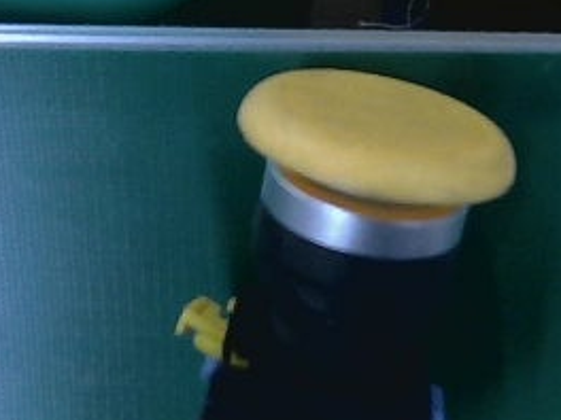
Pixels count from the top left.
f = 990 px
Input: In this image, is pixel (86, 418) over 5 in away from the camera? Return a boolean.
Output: True
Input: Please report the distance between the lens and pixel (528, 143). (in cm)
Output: ~15.6 cm.
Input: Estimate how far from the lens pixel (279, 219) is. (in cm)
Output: ~14.0 cm.
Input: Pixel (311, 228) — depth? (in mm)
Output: ~136 mm.
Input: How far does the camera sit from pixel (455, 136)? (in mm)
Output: ~138 mm.
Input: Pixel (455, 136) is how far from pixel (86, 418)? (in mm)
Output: ~81 mm.
